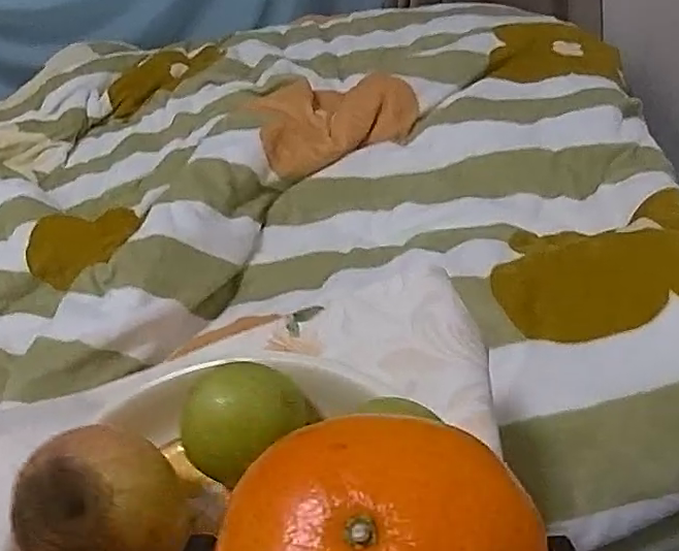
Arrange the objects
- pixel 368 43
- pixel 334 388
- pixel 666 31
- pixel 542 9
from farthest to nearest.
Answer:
pixel 542 9, pixel 368 43, pixel 666 31, pixel 334 388

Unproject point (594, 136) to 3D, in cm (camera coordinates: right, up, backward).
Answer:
(29.8, 17.5, -70.3)

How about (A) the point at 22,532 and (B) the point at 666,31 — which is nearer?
(A) the point at 22,532

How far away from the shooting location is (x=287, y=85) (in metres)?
0.89

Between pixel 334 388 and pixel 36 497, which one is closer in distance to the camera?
pixel 36 497

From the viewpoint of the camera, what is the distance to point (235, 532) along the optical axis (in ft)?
0.31

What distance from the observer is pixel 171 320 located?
1.933 feet

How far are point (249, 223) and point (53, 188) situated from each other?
0.41 meters

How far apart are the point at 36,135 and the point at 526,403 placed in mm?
923

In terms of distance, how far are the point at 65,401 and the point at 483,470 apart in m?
0.32

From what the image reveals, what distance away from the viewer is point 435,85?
0.84 metres

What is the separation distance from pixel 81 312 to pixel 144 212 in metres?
0.23

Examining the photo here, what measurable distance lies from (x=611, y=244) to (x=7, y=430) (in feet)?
1.47

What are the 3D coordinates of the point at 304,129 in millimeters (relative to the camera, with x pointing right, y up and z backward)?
(-45, 187, -794)

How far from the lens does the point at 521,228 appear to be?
0.63 m

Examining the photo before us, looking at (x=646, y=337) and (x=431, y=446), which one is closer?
(x=431, y=446)

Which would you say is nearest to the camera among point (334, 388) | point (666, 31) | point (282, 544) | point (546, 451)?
point (282, 544)

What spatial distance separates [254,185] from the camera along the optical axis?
0.74m

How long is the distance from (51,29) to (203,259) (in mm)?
1070

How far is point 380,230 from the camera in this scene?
68.1 cm

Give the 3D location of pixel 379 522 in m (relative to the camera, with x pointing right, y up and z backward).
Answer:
(0.006, -0.035, -0.085)

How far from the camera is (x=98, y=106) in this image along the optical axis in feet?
3.38

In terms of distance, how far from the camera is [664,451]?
1.232 ft
